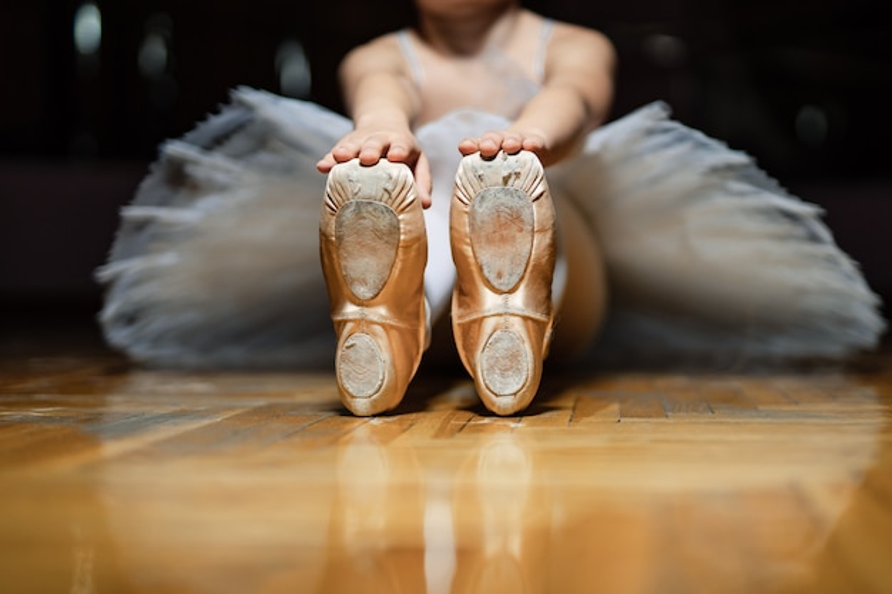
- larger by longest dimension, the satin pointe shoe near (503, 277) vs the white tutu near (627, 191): The white tutu.
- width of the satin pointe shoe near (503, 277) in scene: 0.08 m.
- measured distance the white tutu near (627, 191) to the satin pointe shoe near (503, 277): 0.42 m.
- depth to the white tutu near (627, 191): 1.77 m.
